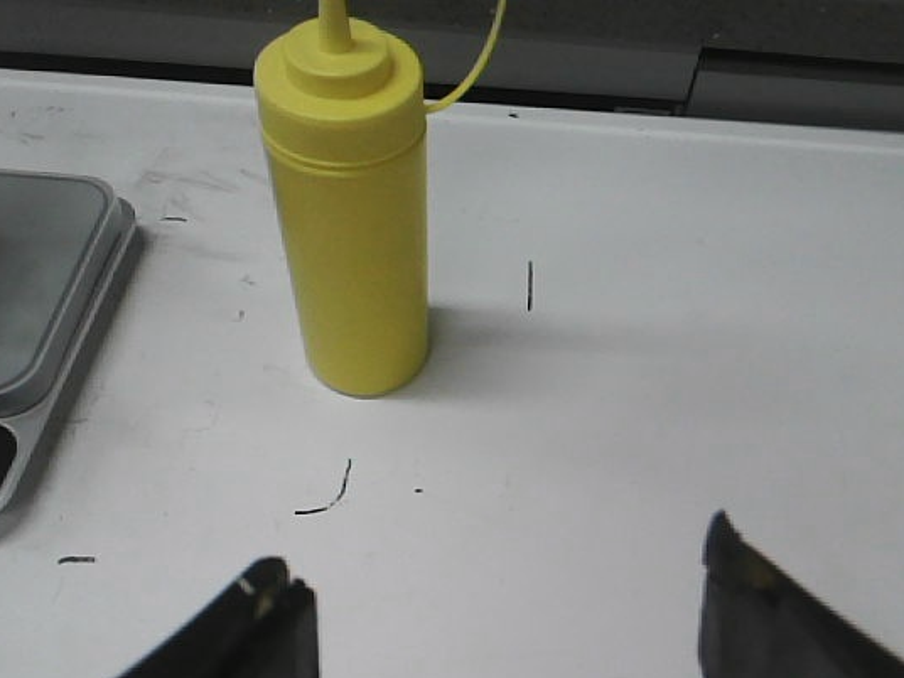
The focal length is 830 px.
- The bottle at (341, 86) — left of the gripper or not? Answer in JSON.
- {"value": true}
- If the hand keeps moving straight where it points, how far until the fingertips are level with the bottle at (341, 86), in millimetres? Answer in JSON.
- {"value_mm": 205}
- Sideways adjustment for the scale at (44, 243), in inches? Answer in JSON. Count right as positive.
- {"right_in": -8.8}
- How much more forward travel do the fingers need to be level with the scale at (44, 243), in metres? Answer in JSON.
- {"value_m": 0.311}
